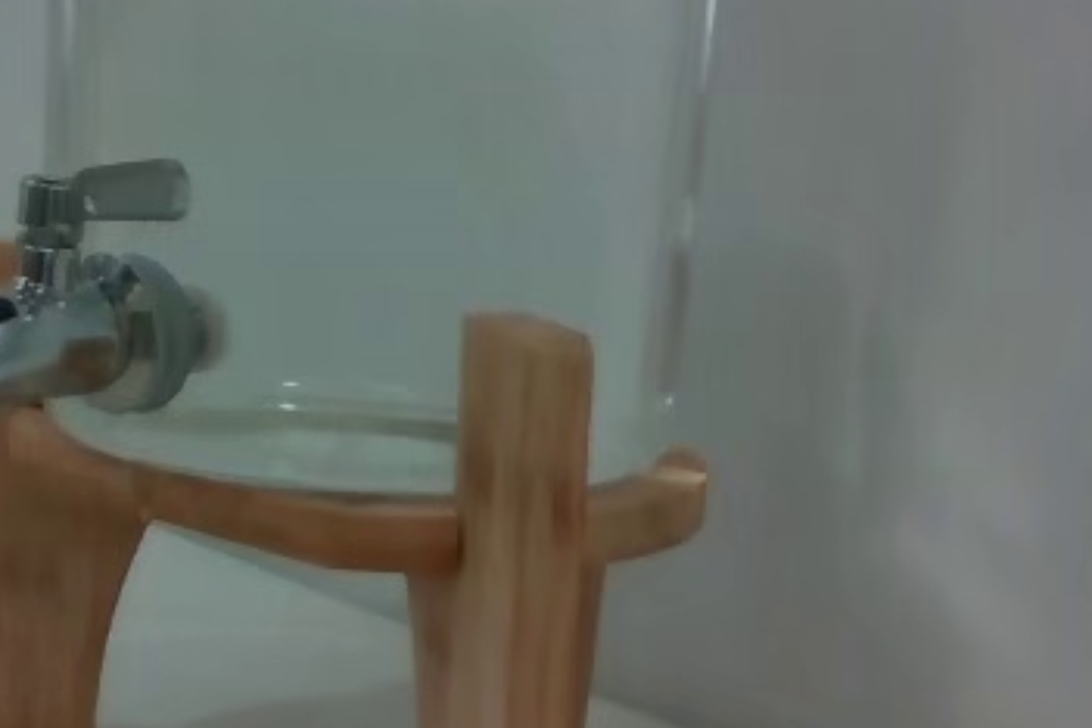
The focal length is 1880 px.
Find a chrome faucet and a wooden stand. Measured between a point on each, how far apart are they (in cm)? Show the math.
Chrome faucet: pixel (38, 318), depth ≈ 38.0 cm
Wooden stand: pixel (505, 630), depth ≈ 36.5 cm
Difference in the image plane ≈ 11.1 cm
Depth difference = 38.0 - 36.5 = 1.5 cm
Distance = sqrt(difference in the image plane^2 + depth difference^2) = sqrt(11.1^2 + 1.5^2) = 11.2 cm
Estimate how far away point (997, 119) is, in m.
0.481
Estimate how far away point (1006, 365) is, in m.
0.485
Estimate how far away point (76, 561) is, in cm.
47.4
